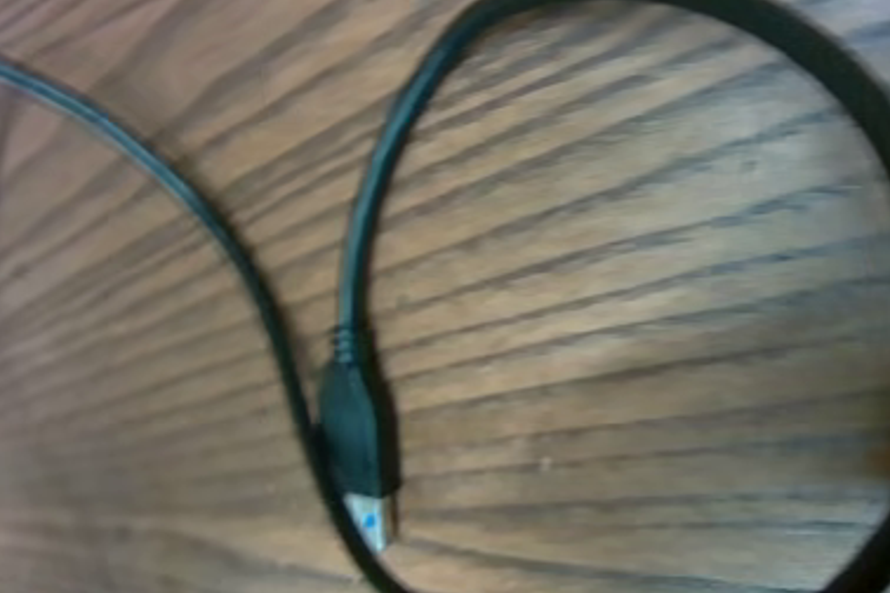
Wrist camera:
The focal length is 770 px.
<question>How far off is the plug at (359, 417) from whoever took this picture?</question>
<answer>The depth of the plug at (359, 417) is 16.2 cm.</answer>
